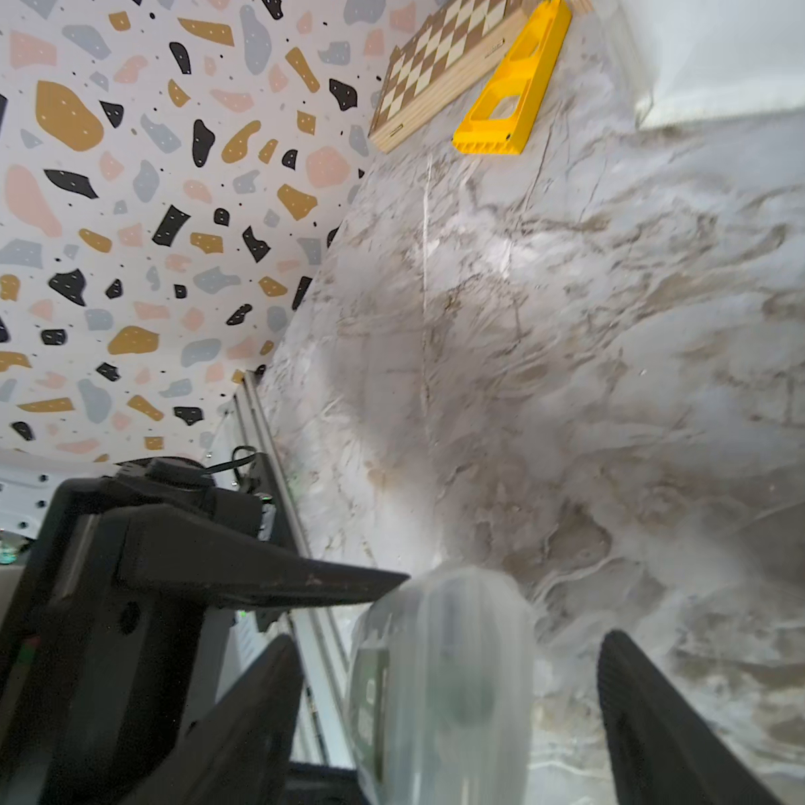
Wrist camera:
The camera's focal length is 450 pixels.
**Should you shift left or right to be lined up with the yellow plastic triangle at (520,79)?
Options: left | right**
right

**Approach-axis distance from fingertips to the yellow plastic triangle at (520,79), please.
Options: 7 inches | 16 inches**
16 inches

**Operator here: in the gripper camera, should I jog up or down to aim at the yellow plastic triangle at (520,79)?
Options: down | up**
up

